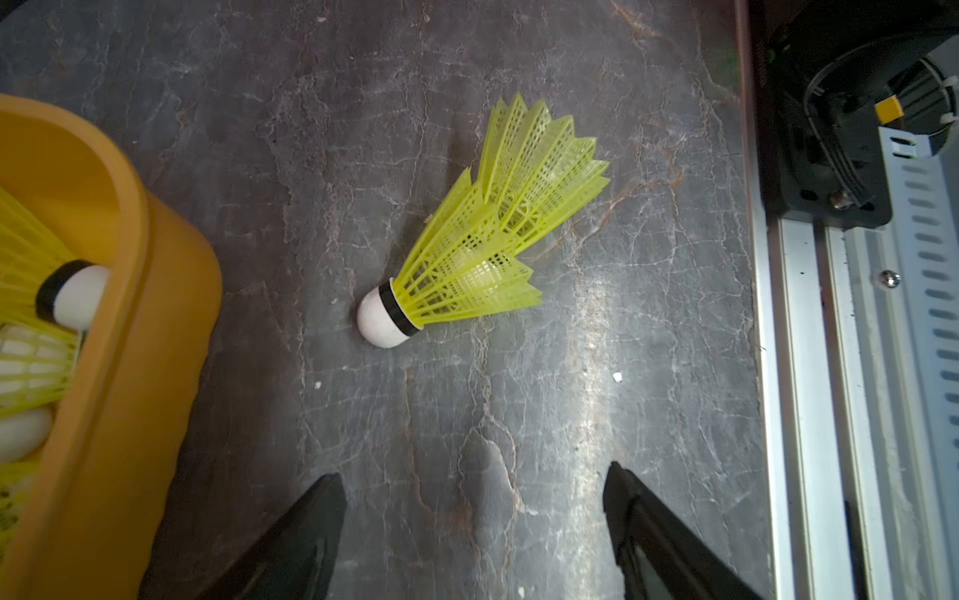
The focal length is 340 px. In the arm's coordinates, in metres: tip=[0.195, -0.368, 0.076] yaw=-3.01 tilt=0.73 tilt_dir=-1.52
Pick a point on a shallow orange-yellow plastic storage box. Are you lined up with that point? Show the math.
Shallow orange-yellow plastic storage box: pixel (78, 553)
Spot straight below the gripper: (465, 450)
Gap right in the image ≈ -0.115 m
Gap up in the image ≈ -0.018 m
Image right, in the arm's axes = (cos(yaw), sin(yaw)) = (cos(-3.01), sin(-3.01)) = (-0.991, -0.131)
Image up, in the arm's axes = (-sin(yaw), cos(yaw)) = (0.131, -0.991)
Move = gap right * image right + gap up * image up = -0.115 * (-0.991, -0.131) + (-0.018) * (0.131, -0.991) = (0.112, 0.033) m
Target = tip + move = (0.195, -0.368) + (0.112, 0.033) = (0.307, -0.335) m
Length of the move = sqrt(0.112^2 + 0.033^2) = 0.117 m
Lined up (within 0.02 m)? 0.117 >= 0.02, so no
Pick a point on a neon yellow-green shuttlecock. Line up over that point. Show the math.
Neon yellow-green shuttlecock: pixel (541, 173)
Spot straight below the gripper: (465, 450)
Gap right in the image ≈ 0.028 m
Gap up in the image ≈ 0.107 m
Image right, in the arm's axes = (cos(yaw), sin(yaw)) = (cos(-3.01), sin(-3.01)) = (-0.991, -0.131)
Image up, in the arm's axes = (-sin(yaw), cos(yaw)) = (0.131, -0.991)
Move = gap right * image right + gap up * image up = 0.028 * (-0.991, -0.131) + 0.107 * (0.131, -0.991) = (-0.014, -0.110) m
Target = tip + move = (0.195, -0.368) + (-0.014, -0.110) = (0.181, -0.478) m
Length of the move = sqrt((-0.014)^2 + (-0.110)^2) = 0.111 m
Lined up to begin with (within 0.02 m)? 0.111 >= 0.02, so no
